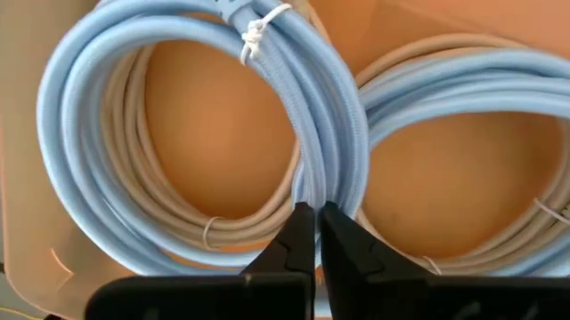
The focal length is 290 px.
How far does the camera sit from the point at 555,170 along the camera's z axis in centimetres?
14.3

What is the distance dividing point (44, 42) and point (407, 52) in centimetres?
18.4

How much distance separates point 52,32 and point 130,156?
79 millimetres

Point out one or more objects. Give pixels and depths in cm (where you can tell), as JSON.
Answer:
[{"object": "white twist tie", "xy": [258, 26]}, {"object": "orange tray", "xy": [223, 152], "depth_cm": 16.3}]

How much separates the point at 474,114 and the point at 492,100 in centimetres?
3.9

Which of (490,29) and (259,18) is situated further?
(490,29)

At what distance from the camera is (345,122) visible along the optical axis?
9.9 centimetres

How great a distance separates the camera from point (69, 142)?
0.378 feet

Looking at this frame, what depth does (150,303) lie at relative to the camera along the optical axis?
3.6 centimetres

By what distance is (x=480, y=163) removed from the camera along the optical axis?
148mm

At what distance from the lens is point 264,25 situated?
8.9 cm

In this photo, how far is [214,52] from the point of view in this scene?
0.147 m

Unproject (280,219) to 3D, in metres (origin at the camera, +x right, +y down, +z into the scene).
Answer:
(-0.004, 0.029, 0.146)

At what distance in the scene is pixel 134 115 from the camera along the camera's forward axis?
15.0cm

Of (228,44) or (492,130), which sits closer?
(228,44)

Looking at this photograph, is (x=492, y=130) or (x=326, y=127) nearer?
(x=326, y=127)

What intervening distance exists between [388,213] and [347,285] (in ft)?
0.340

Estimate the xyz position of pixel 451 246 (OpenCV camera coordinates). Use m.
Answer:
(0.094, 0.048, 0.163)
